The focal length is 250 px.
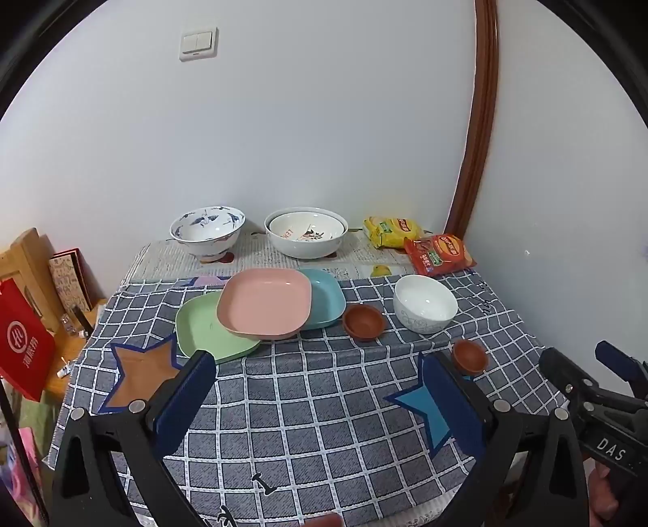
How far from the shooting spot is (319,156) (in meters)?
0.585

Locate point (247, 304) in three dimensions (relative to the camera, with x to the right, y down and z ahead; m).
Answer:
(-0.119, 0.037, 0.398)

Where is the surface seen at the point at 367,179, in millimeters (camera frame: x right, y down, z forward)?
(132, -288, 650)

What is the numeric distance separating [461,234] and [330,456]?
81.4cm

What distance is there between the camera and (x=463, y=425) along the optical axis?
65 millimetres

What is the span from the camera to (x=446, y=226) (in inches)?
31.66

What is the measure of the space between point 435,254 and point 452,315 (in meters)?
0.208

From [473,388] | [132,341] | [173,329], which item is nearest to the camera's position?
[473,388]

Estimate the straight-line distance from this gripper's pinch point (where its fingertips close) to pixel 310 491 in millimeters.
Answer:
214

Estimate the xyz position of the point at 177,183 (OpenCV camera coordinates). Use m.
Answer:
(-0.365, -0.255, 0.530)

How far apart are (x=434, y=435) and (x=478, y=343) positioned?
21.6 centimetres

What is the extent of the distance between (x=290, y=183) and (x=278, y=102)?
220mm

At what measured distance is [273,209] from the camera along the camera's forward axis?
0.643 meters

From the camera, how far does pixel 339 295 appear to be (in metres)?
0.447

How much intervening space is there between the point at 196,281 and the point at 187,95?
0.447m

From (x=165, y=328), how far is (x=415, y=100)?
80.3 centimetres

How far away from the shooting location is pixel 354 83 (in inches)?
18.74

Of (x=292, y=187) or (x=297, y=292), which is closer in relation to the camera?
(x=297, y=292)

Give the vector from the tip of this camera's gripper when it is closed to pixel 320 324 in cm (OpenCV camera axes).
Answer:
(0.0, 3.3, 26.1)

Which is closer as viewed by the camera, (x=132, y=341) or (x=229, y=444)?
(x=229, y=444)

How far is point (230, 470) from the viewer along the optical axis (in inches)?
8.44

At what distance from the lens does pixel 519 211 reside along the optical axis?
519 millimetres

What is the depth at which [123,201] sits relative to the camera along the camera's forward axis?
502 mm

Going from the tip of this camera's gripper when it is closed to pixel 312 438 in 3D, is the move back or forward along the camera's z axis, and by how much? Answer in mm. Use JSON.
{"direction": "forward", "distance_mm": 133}

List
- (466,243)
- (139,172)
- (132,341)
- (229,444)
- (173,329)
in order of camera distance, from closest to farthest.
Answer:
1. (229,444)
2. (132,341)
3. (173,329)
4. (139,172)
5. (466,243)

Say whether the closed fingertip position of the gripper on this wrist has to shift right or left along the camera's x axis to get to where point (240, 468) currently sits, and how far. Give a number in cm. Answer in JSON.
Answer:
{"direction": "left", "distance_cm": 9.2}

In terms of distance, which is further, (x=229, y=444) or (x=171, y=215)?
(x=171, y=215)
